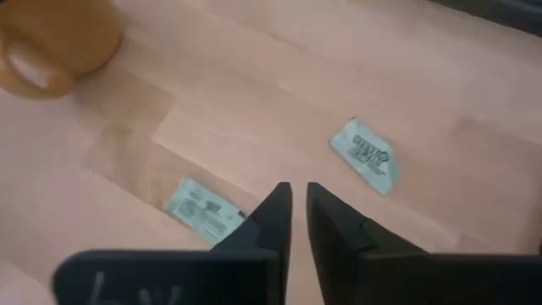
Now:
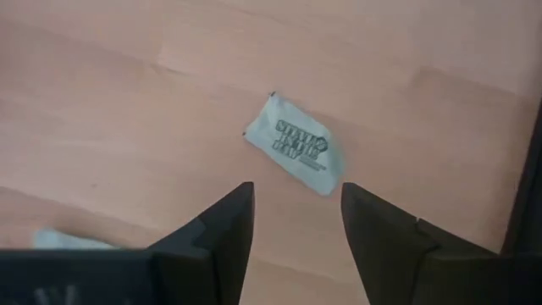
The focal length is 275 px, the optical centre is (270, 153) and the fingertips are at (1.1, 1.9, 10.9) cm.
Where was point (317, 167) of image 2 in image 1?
[379, 172]
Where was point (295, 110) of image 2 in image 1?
[368, 130]
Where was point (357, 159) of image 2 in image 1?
[410, 171]
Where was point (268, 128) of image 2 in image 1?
[347, 139]
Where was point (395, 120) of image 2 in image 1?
[441, 149]
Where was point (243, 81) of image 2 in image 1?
[334, 106]
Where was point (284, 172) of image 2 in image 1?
[354, 171]
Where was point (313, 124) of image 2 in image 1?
[380, 142]
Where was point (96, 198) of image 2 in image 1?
[220, 165]
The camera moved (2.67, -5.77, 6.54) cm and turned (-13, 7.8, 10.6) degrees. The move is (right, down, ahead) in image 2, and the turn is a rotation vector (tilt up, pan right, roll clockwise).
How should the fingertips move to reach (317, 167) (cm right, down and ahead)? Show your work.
Match in image 1: (379, 172)
Lens distortion: small
Without the rotation = (379, 172) rotated by (13, -7.8, -10.6) degrees = (335, 93)
Parallax in y = 93 − 167 = -74 px
Pixels from centre = 93 − 153 = -60 px
Depth = (focal length × move down − pixels from centre × move ahead) / parallax = (275 × (-5.77) − (-60) × 6.54) / (-74) = (-1586.75 − (-392.4)) / (-74) = -1194.35 / (-74) = 16.1 cm
Right of the camera = (x − centre x) × depth / focal length = (317 − 270) × 16.1 / 275 = 2.8 cm
Down from the camera = (y − centre y) × depth / focal length = (167 − 153) × 16.1 / 275 = 0.8 cm
From the fingertips = (right, down, depth) − fingertips = (2.8, 0.8, 16.1) − (1.1, 1.9, 10.9) = (1.7, -1.1, 5.2) cm
Would closing now pinch that exact spot? no
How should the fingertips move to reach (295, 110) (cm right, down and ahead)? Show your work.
Match in image 1: (368, 130)
Lens distortion: small
Without the rotation = (368, 130) rotated by (13, -7.8, -10.6) degrees = (320, 52)
Parallax in y = 52 − 110 = -58 px
Pixels from centre = 52 − 153 = -101 px
Depth = (focal length × move down − pixels from centre × move ahead) / parallax = (275 × (-5.77) − (-101) × 6.54) / (-58) = (-1586.75 − (-660.54)) / (-58) = -926.21 / (-58) = 16.0 cm
Right of the camera = (x − centre x) × depth / focal length = (295 − 270) × 16.0 / 275 = 1.5 cm
Down from the camera = (y − centre y) × depth / focal length = (110 − 153) × 16.0 / 275 = -2.5 cm
From the fingertips = (right, down, depth) − fingertips = (1.5, -2.5, 16.0) − (1.1, 1.9, 10.9) = (0.4, -4.4, 5.1) cm
Would closing now pinch that exact spot? no
